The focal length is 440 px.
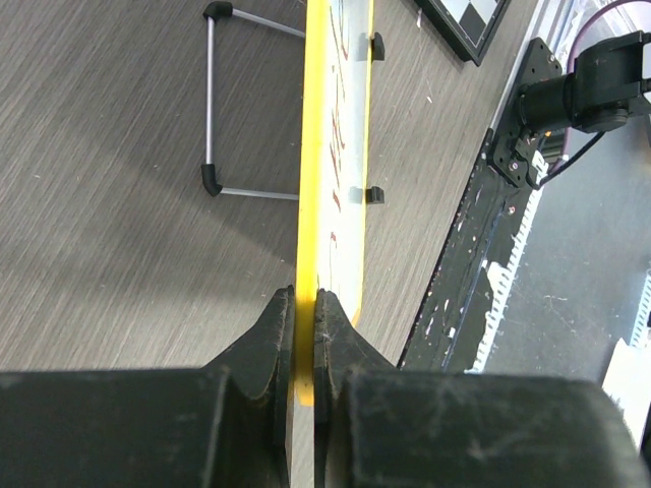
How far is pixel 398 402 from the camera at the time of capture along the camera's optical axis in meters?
0.033

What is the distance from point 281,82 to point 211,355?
0.241 meters

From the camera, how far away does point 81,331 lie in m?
0.300

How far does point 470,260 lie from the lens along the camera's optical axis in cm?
52.5

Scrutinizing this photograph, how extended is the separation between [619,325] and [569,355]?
0.520ft

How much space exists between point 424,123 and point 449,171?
6.2 centimetres

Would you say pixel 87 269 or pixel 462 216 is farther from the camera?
pixel 462 216

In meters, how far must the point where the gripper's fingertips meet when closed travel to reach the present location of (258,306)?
0.234

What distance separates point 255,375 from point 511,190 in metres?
0.555

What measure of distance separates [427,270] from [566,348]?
0.303 m

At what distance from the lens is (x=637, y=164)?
759mm

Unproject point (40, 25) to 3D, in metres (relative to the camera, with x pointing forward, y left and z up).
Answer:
(0.286, 0.192, 0.147)

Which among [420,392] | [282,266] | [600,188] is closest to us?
[420,392]

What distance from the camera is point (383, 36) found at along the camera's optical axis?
0.451 metres

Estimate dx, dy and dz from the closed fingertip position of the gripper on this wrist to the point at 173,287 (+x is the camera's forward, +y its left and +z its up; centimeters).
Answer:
(18.6, 10.9, -1.5)

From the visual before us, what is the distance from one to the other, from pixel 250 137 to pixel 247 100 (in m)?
0.032

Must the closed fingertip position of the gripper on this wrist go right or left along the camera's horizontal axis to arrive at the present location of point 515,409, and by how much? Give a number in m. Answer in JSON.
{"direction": "right", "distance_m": 0.022}

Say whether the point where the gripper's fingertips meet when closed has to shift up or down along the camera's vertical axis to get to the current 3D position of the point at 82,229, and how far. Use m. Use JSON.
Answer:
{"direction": "up", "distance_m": 0.029}

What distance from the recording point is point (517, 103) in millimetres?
561

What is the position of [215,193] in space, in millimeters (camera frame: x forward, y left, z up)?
(348, 88, 40)

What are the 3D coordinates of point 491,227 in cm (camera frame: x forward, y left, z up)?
(54.4, -20.3, 2.0)

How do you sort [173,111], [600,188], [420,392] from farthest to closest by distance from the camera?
1. [600,188]
2. [173,111]
3. [420,392]

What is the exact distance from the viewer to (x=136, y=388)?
0.033m

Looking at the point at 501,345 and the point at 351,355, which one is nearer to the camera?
the point at 351,355

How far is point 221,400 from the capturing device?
0.109 feet

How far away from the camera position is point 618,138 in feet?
2.373

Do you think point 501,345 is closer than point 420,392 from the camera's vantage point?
No
